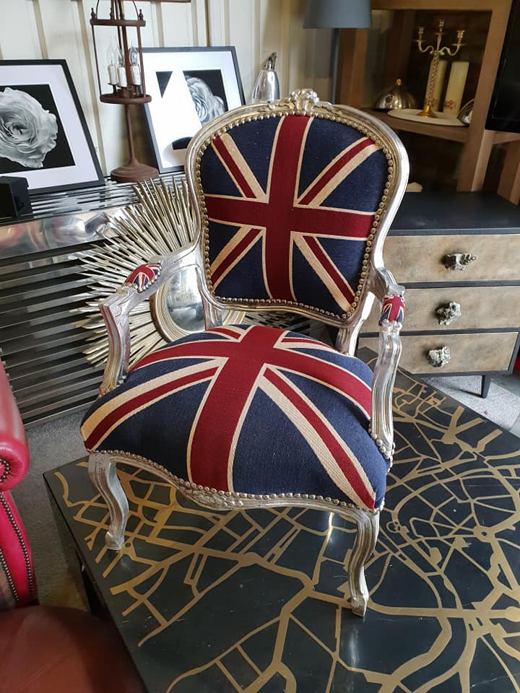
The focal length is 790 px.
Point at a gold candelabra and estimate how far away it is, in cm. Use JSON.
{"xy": [435, 61], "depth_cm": 258.9}
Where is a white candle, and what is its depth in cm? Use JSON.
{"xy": [456, 87], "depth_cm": 261.0}
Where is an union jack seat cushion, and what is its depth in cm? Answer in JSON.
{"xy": [248, 416], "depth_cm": 156.5}
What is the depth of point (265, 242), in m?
1.893
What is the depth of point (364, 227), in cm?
181.1
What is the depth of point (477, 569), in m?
1.763
